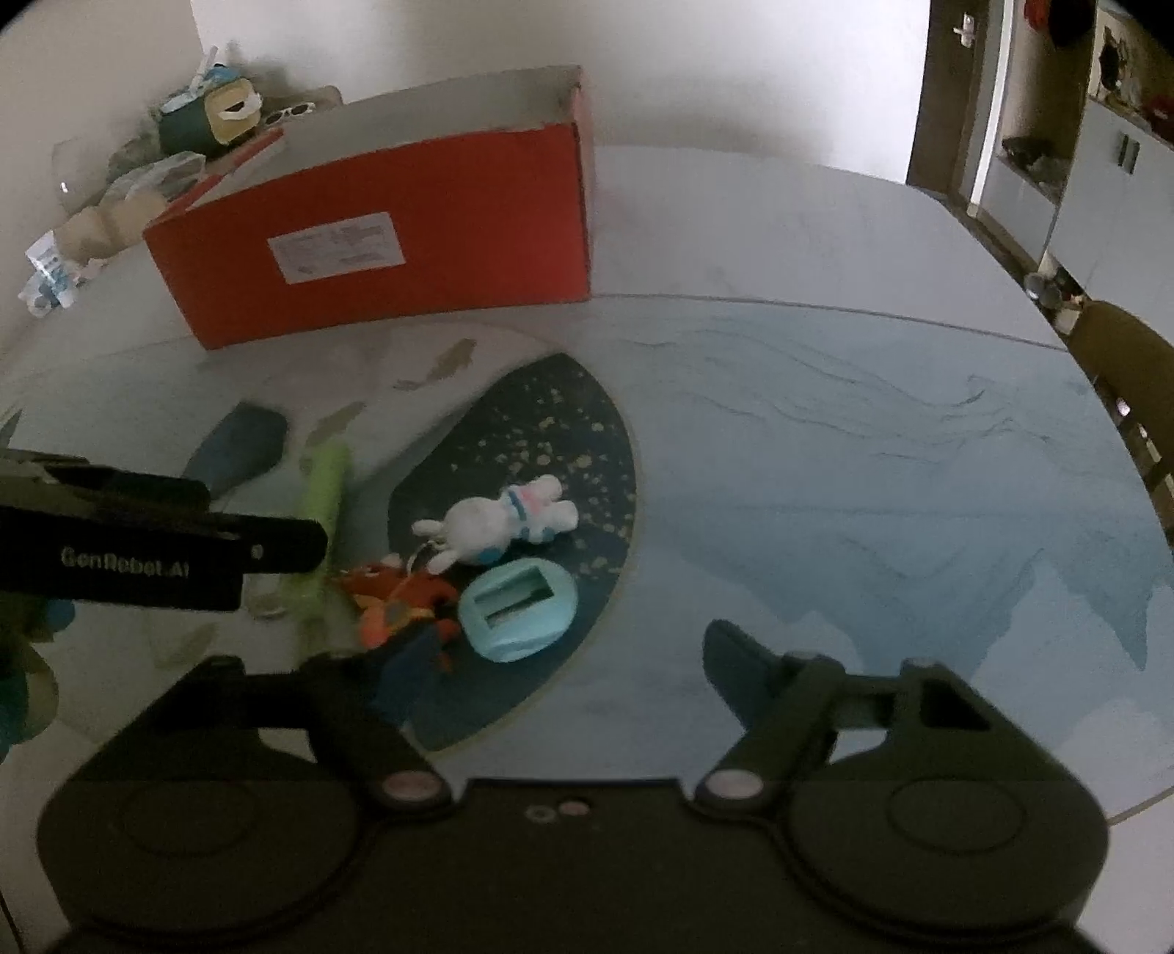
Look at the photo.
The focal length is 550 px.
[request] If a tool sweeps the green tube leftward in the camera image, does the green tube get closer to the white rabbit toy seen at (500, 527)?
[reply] no
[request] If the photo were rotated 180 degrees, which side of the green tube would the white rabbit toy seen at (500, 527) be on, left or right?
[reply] left
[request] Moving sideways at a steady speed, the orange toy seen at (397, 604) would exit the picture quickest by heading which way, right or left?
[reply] left
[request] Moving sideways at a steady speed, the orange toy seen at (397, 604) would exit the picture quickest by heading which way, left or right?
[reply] left
